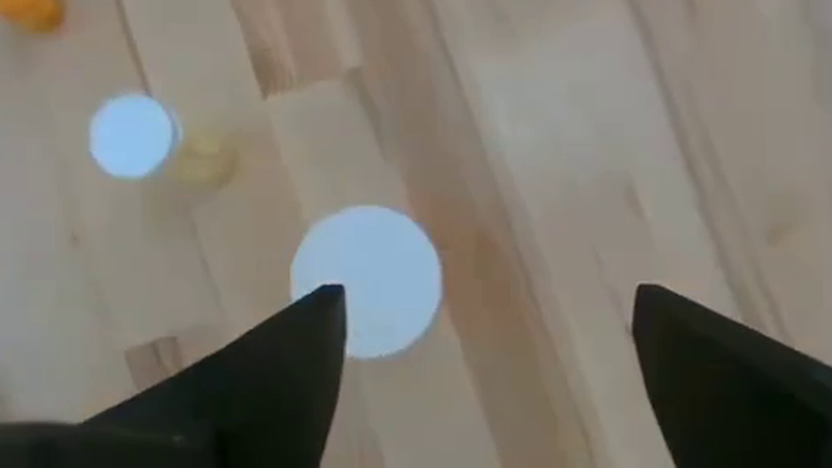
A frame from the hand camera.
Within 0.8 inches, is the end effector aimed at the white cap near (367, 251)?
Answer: No.
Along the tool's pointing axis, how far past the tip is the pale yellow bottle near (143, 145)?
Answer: 2.9 inches.
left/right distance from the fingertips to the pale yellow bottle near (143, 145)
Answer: 3.8 inches left.
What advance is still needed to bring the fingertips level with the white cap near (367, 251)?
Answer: 2.3 inches.
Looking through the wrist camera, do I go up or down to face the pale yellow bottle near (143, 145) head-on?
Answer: Up.
